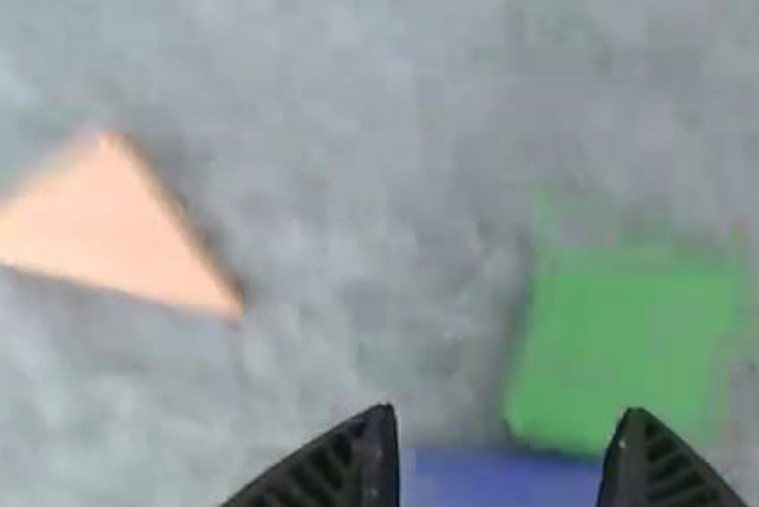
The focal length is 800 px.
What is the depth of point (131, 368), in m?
0.142
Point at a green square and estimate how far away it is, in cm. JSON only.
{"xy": [632, 346], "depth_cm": 14.1}
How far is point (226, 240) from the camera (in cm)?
14.1
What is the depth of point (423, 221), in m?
0.144
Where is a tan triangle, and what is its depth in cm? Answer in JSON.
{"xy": [95, 223], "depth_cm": 13.2}
